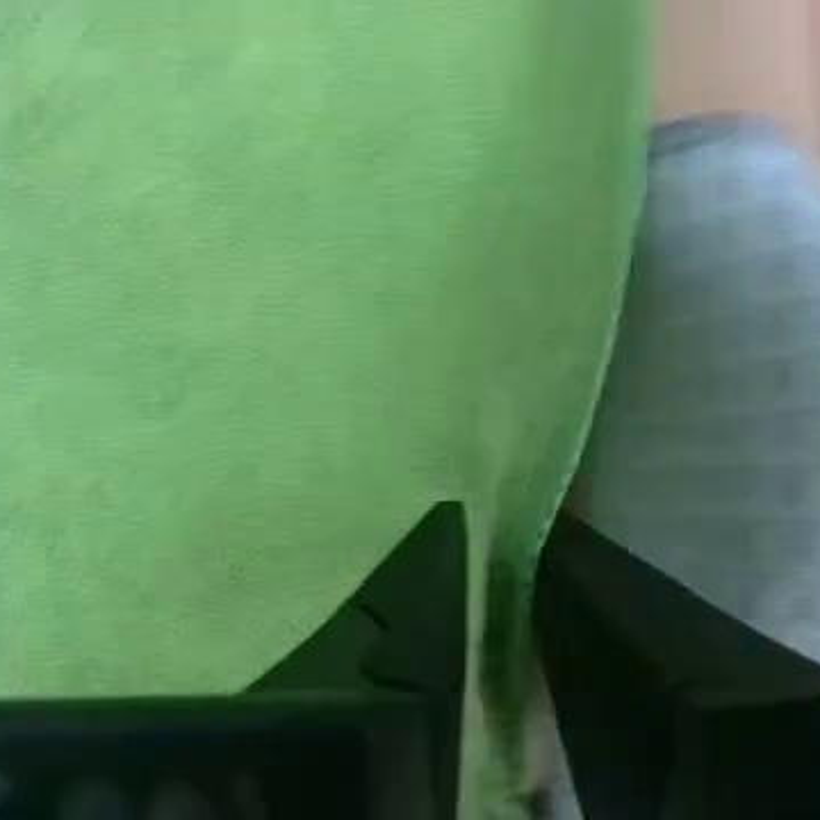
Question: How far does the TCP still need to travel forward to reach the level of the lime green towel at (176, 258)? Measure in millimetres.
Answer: 35 mm from the fingertips.

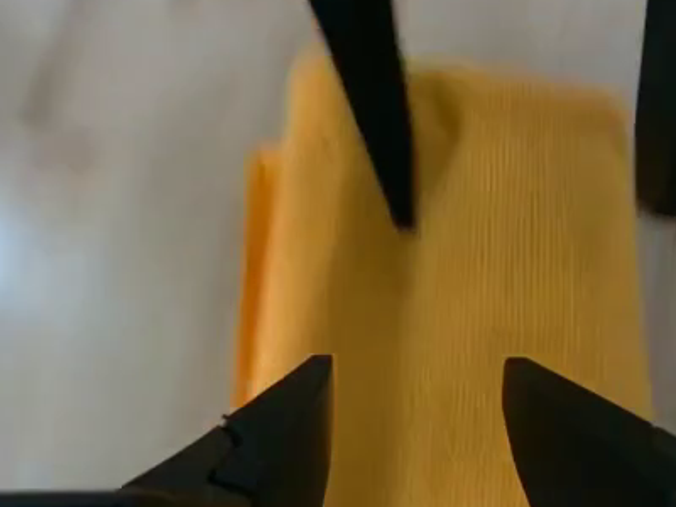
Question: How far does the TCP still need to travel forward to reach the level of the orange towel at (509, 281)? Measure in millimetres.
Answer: 30 mm from the fingertips.

